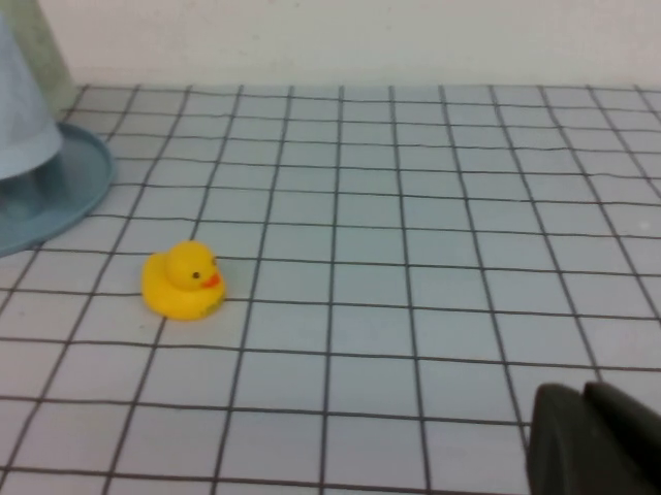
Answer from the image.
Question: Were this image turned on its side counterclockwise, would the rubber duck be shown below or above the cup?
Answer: above

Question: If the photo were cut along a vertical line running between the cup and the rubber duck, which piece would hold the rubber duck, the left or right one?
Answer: right

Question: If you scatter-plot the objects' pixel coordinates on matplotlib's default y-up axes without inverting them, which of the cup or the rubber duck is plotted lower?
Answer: the cup

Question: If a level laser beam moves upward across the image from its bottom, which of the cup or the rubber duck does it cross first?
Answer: the rubber duck

